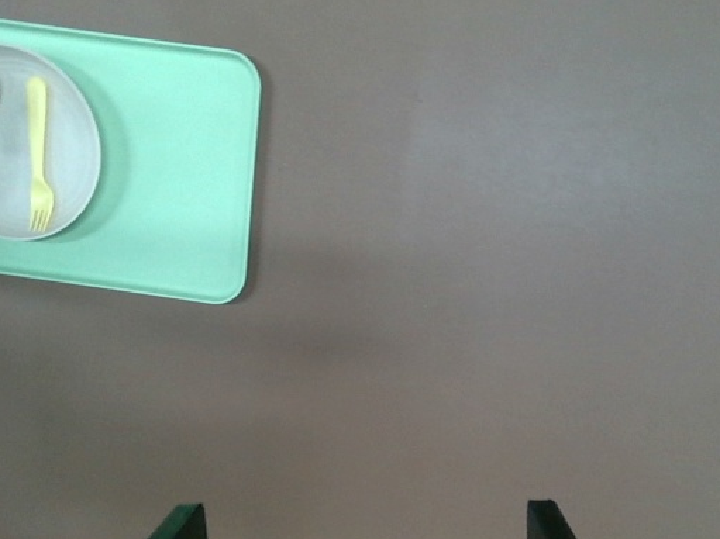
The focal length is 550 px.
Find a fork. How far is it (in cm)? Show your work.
Location: (41, 193)
Opposite edges: (39, 76), (42, 231)
Span in pixels = sqrt((42 - 39)^2 + (231 - 76)^2) = 155 px
True span ≈ 16.1 cm
Distance from the camera = focal length * true span / span in pixels = 550 * 16.1 / 155 = 57.1 cm
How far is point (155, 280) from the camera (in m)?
0.606
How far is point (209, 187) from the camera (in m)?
0.583
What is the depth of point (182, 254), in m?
0.599
